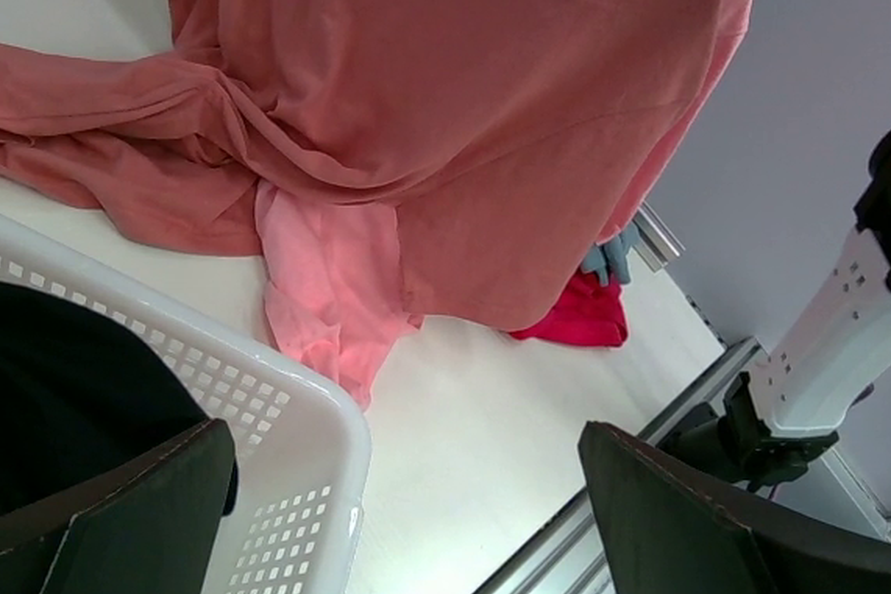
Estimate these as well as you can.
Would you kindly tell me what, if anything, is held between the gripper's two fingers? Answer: Nothing appears to be held between the two fingers.
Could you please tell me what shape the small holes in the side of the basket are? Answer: The holes are roughly square.
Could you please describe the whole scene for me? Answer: Several pieces of cloth in shades of pink and red lie on or hang over a white tabletop, with a bit of blue-grey fabric behind them. At the lower left is a white plastic basket with black fabric in it. Two dark gripper fingers reach in from the bottom, and part of a white and black mechanical device is visible on the right.
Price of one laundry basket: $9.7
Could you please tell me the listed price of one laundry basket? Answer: $9.7
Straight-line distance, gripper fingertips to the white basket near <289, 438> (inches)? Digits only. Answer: 8.4
